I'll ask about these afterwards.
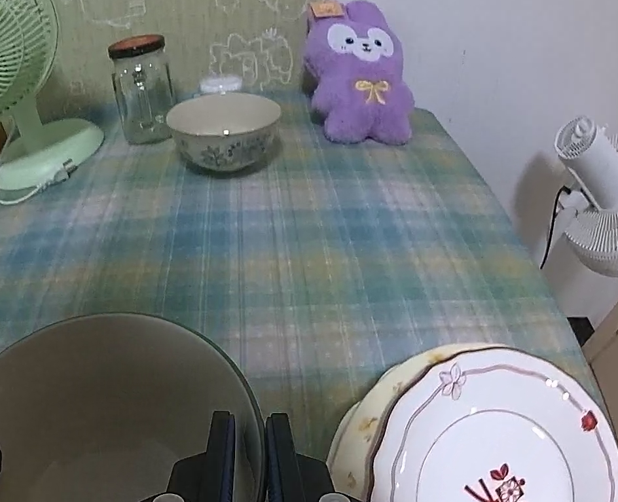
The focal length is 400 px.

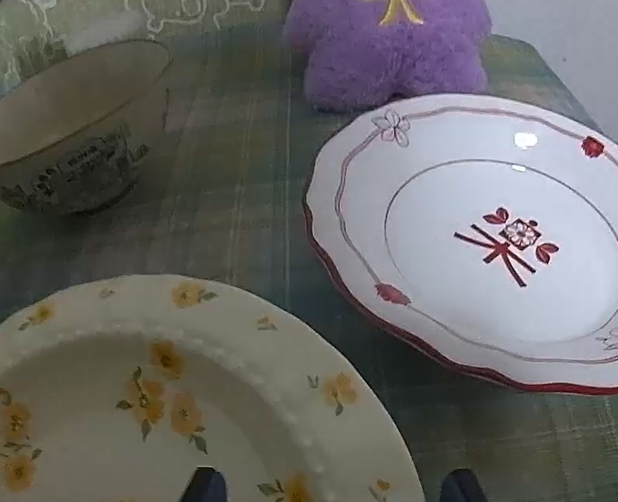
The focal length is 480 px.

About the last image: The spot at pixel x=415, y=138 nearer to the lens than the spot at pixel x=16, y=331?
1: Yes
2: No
2
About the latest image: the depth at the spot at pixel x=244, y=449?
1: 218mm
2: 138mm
2
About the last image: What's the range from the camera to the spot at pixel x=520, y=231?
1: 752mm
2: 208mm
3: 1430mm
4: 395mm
2
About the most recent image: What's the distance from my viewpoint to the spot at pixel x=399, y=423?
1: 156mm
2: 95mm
1
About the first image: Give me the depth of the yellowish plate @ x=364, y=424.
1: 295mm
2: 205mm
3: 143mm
2
